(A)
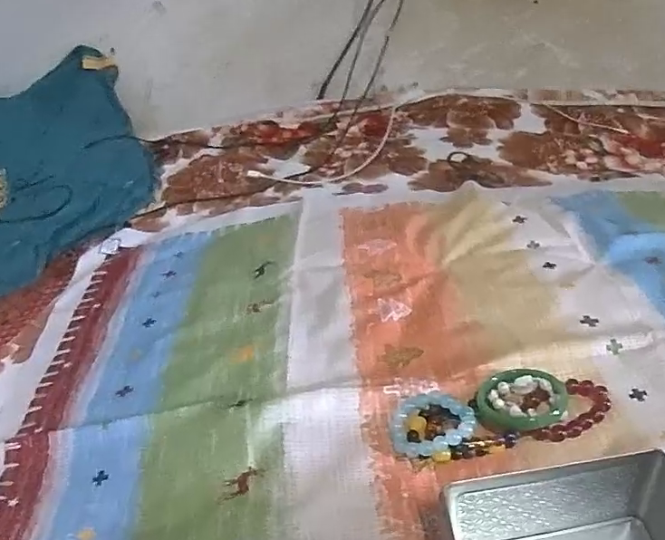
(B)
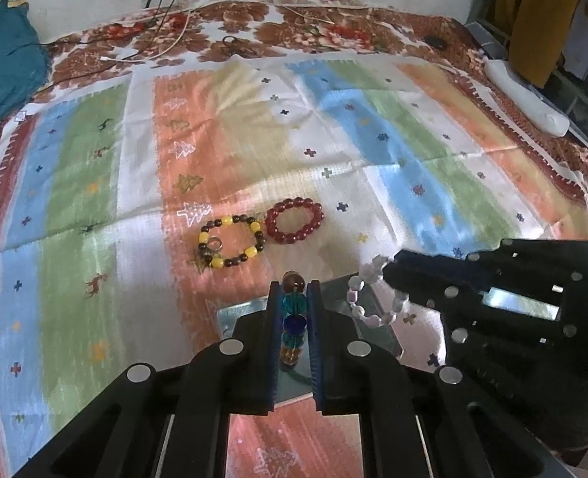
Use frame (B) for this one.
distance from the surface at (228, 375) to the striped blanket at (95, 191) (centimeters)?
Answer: 40.0 cm
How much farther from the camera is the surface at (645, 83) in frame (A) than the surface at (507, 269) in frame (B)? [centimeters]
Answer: 92.2 cm
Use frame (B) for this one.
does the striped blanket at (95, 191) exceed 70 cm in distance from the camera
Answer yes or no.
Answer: No
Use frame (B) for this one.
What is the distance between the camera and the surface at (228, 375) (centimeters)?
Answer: 7.3 cm
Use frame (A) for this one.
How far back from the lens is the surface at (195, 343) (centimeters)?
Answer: 55.6 cm
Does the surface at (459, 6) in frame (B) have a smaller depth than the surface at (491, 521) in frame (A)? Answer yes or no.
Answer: No
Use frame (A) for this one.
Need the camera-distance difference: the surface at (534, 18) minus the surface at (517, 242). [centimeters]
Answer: 36.0 cm
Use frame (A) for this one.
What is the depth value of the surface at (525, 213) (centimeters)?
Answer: 72.1 cm
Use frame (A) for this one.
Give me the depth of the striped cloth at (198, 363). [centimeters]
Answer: 52.6 cm
